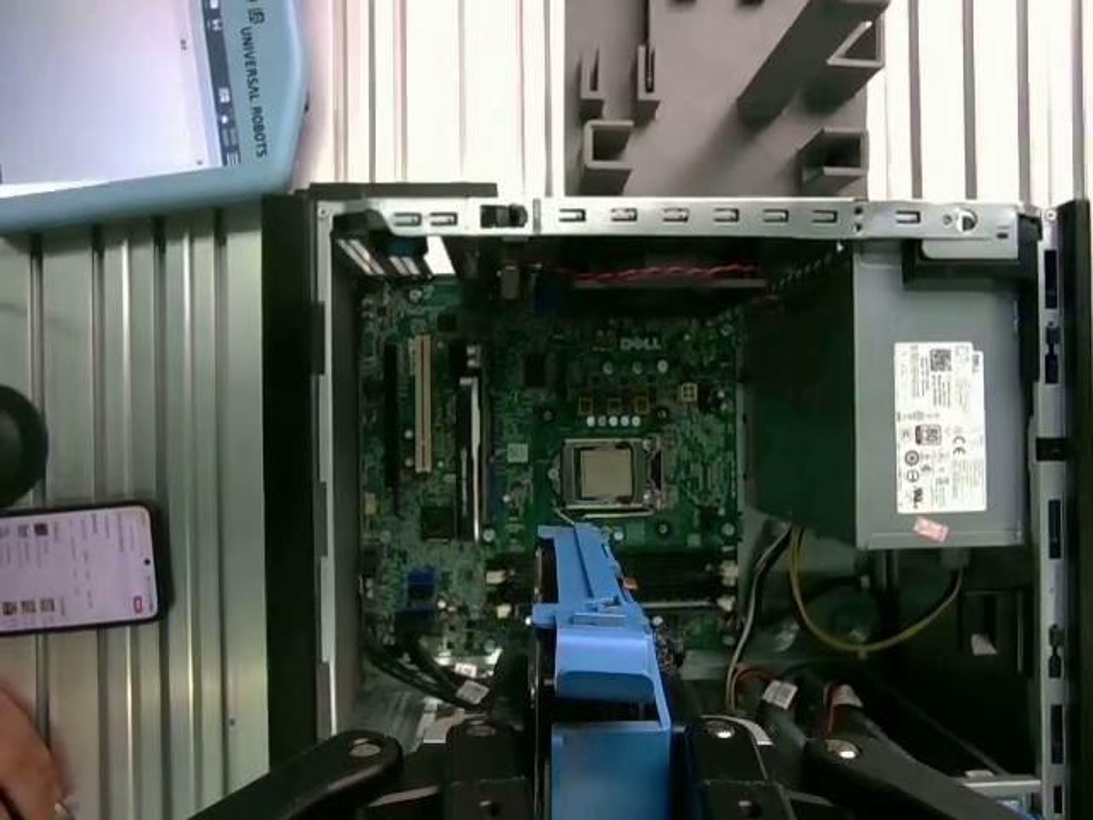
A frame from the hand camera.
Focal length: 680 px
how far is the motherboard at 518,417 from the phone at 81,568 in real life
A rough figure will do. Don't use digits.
thirty centimetres

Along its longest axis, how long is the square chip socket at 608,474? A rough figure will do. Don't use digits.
seven centimetres

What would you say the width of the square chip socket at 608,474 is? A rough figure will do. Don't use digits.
five centimetres

